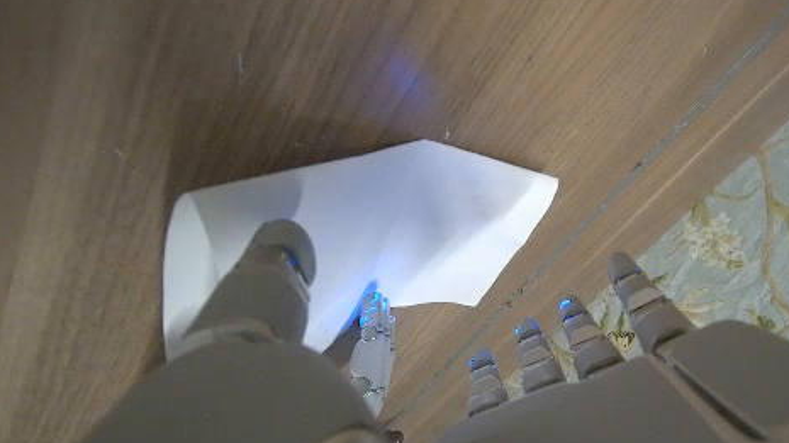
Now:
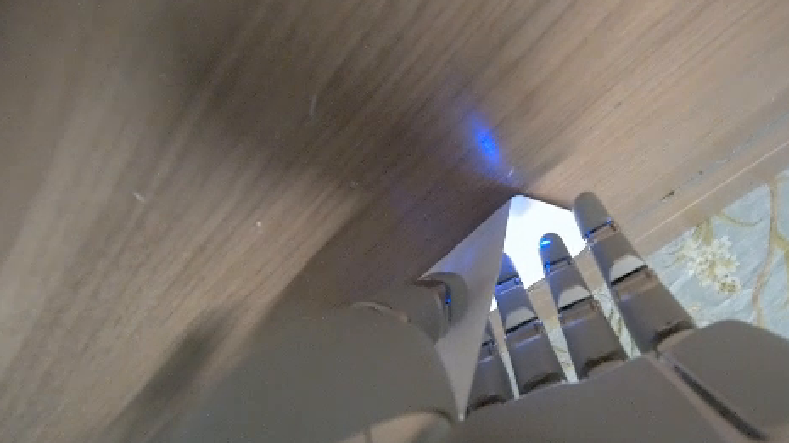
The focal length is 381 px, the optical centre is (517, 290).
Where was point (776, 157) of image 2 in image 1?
[748, 120]
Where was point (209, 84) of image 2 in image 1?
[153, 43]
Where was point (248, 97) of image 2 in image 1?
[186, 55]
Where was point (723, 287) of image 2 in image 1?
[730, 264]
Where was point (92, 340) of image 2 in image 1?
[107, 309]
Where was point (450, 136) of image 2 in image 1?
[373, 93]
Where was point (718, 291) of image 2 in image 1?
[725, 268]
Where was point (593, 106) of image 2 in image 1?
[503, 59]
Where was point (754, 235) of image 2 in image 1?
[751, 206]
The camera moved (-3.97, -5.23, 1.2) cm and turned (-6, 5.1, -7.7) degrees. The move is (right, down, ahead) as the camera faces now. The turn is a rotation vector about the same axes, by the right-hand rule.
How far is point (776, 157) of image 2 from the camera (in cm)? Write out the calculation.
Same point in image 1: (748, 120)
Lens distortion: small, but non-square pixels can throw off triangulation
Depth by eye ≈ 42.7 cm
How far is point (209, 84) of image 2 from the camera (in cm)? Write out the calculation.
Same point in image 1: (153, 43)
Lens distortion: small, but non-square pixels can throw off triangulation
Depth by eye ≈ 8.4 cm
